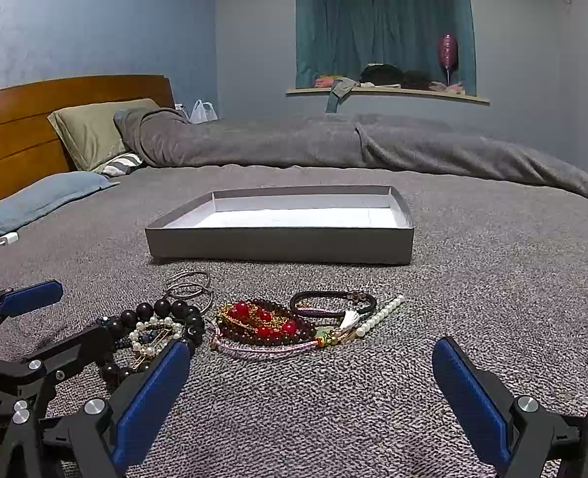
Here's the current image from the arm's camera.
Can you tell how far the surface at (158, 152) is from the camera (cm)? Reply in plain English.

112.3 centimetres from the camera.

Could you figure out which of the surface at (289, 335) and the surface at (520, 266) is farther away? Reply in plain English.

Farther: the surface at (520, 266)

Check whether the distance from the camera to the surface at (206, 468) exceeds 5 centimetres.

yes

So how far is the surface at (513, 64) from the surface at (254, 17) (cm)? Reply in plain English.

Best guess: 215.3 centimetres.

